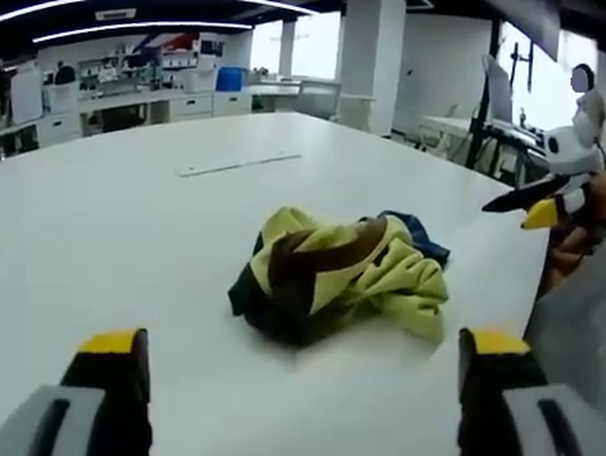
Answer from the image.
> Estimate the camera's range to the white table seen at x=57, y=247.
283 mm
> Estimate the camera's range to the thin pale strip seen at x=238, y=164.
601 mm
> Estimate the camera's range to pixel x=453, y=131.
2077 mm
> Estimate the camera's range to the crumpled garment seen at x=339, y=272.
231 mm
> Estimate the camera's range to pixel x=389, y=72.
4147 mm
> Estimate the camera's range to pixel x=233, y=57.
6180 mm
